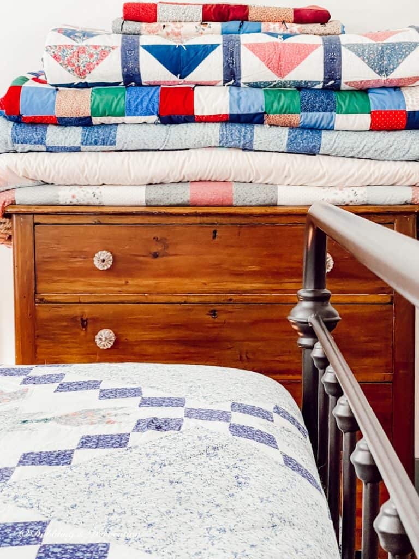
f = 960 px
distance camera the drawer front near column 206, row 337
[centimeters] about 230.7 cm
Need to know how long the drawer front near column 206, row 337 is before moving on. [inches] about 33.5 in
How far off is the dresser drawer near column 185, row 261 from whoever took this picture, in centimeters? about 229.7 cm
